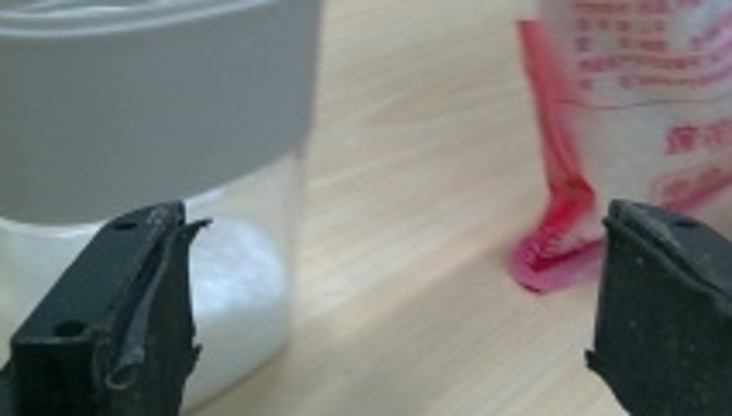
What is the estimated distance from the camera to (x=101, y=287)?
7.7 cm

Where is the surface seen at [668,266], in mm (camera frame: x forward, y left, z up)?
(88, -35, -7)

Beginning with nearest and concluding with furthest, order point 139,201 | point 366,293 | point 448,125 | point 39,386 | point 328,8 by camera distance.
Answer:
point 39,386
point 139,201
point 366,293
point 448,125
point 328,8

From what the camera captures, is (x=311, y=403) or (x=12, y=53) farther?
(x=311, y=403)

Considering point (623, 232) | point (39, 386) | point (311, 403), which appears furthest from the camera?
point (311, 403)

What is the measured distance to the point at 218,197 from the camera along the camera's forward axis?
0.452 feet

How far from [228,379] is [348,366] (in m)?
0.033

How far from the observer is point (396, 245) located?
233mm

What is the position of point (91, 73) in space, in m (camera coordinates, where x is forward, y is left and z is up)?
(0.107, 0.040, 0.020)

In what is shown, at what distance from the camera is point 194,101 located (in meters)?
0.120

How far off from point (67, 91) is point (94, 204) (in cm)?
2.2

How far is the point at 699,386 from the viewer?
0.082 metres

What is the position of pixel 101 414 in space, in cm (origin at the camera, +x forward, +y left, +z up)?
(6.9, 2.5, -1.9)

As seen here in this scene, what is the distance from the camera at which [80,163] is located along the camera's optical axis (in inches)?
4.57

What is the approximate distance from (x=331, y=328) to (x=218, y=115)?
92 millimetres

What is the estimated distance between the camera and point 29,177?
117 mm

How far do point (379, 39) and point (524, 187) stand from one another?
120 mm

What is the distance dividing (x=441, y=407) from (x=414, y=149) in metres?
0.116

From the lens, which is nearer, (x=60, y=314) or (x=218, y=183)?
(x=60, y=314)

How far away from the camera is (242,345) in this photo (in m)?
0.171

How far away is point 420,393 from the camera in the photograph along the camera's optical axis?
189mm

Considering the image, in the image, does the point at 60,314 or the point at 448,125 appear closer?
the point at 60,314

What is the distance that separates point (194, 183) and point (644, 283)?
7.5 centimetres
